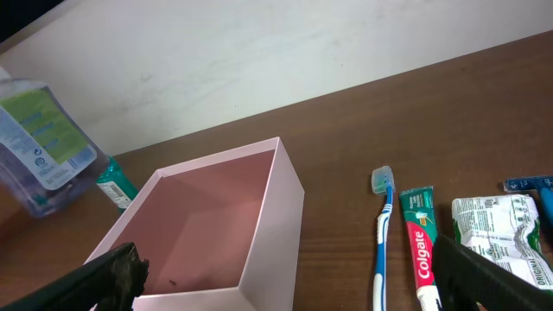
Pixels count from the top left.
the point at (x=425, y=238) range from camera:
24.0 centimeters.
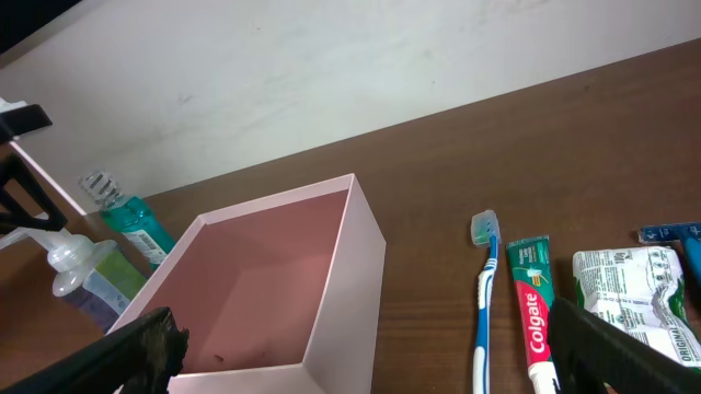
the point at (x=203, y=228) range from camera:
39.2 centimeters.
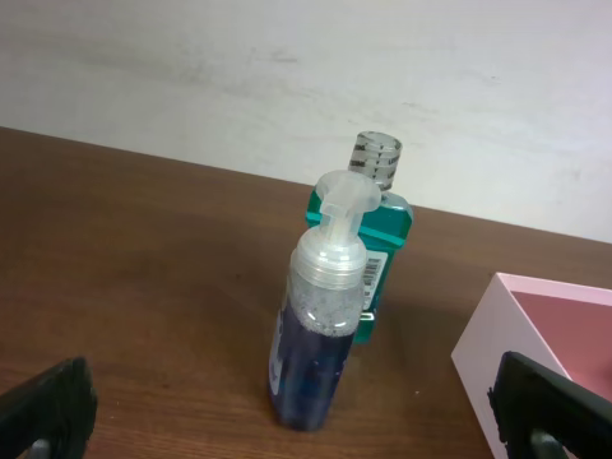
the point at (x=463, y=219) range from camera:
63.7 centimeters.
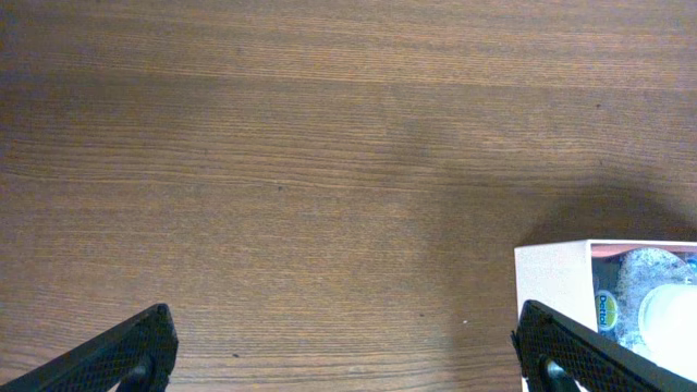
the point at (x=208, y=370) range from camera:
28.2 centimeters.
